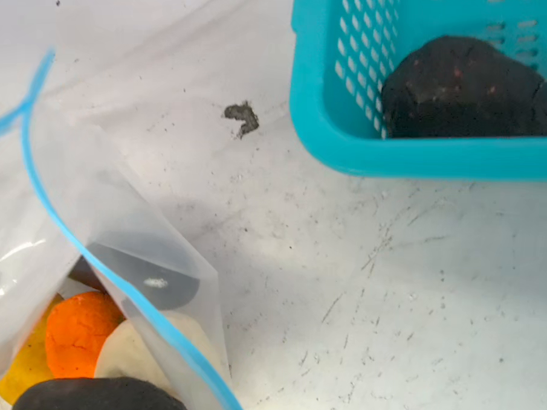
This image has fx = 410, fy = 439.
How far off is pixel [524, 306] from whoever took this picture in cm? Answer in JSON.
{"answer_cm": 22.8}
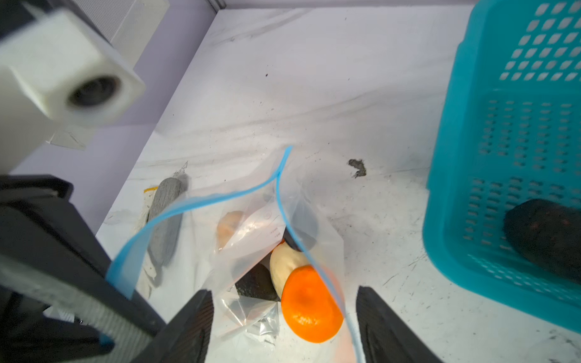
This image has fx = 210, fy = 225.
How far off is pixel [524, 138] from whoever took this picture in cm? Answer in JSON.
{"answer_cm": 25.4}
